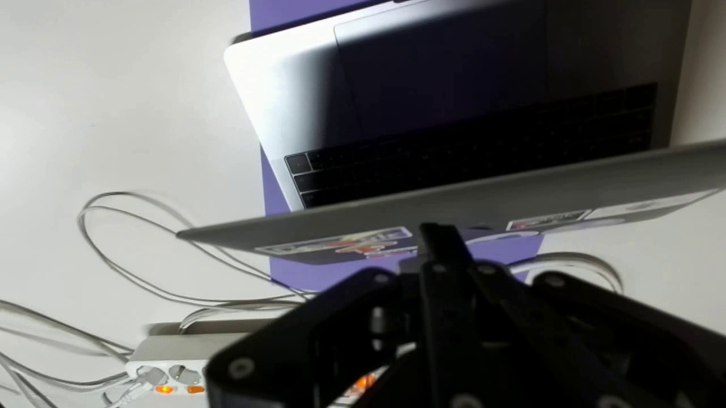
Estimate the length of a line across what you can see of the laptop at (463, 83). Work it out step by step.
Actual size ≈ 30.5 cm
Edge pixels: (250, 120), (683, 46)
Size in the image = √((683 − 250)² + (120 − 46)²) = 439 px
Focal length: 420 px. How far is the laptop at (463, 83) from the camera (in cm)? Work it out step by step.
Distance from the camera = focal length × actual size / size in the image = 420 × 30.5 / 439 = 29.2 cm
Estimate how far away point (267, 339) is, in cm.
9.4
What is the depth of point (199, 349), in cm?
47.4
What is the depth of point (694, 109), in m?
0.302
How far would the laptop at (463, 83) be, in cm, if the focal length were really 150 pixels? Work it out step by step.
Distance from the camera = focal length × actual size / size in the image = 150 × 30.5 / 439 = 10.4 cm
